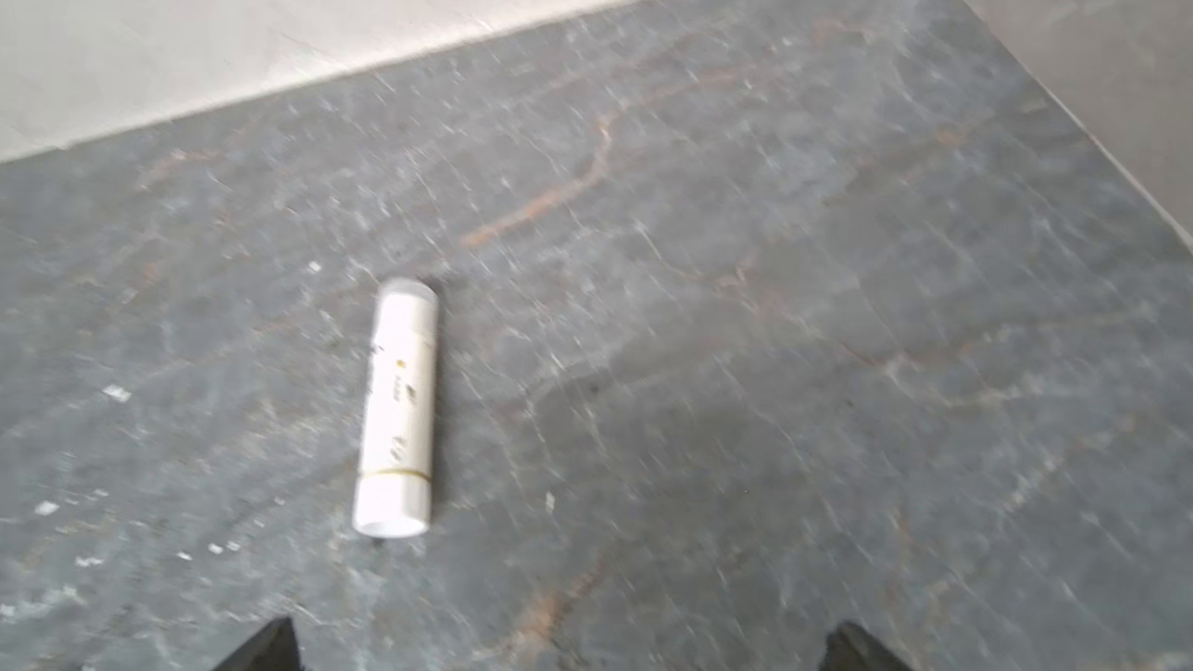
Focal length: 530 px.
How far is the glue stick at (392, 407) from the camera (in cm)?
20.2
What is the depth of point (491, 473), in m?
0.21
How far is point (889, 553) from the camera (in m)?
0.17
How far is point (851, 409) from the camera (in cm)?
19.7
